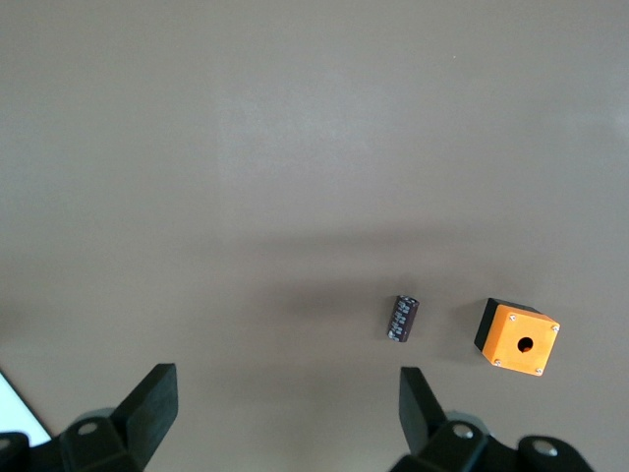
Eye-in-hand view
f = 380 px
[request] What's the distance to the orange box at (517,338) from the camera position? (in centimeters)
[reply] Estimated at 50.2 cm.
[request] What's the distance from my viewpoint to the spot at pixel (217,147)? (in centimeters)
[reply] That's 53.2 cm.
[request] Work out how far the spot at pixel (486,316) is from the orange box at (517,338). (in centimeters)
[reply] I get 6.0 cm.
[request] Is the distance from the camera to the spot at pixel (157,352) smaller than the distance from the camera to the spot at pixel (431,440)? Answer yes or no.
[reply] No.
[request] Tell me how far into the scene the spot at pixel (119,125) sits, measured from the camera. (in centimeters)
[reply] The camera is 52.9 cm from the spot at pixel (119,125).
